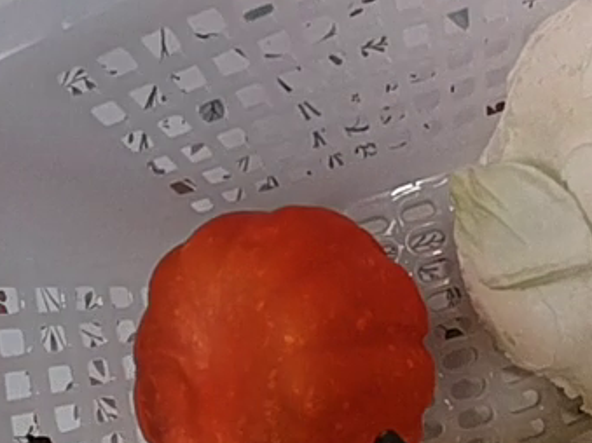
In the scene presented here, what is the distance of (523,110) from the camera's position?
125 mm

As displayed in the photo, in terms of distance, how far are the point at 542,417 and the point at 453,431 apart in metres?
0.028

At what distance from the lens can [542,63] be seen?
0.121 m

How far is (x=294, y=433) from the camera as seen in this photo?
10.7 cm

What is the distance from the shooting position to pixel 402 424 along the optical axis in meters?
0.124

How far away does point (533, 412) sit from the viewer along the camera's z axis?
0.170m

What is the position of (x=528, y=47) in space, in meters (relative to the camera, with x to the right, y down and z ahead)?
(0.053, -0.037, 0.124)

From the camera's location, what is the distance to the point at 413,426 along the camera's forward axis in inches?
5.01

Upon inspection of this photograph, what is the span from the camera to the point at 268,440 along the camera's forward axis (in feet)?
0.347

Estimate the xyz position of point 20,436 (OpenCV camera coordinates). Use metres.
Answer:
(-0.061, 0.051, 0.120)

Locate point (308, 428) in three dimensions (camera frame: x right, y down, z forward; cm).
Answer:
(0.3, 3.9, 10.8)

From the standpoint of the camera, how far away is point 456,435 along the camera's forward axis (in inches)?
6.85

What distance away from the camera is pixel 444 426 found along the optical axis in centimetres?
17.5
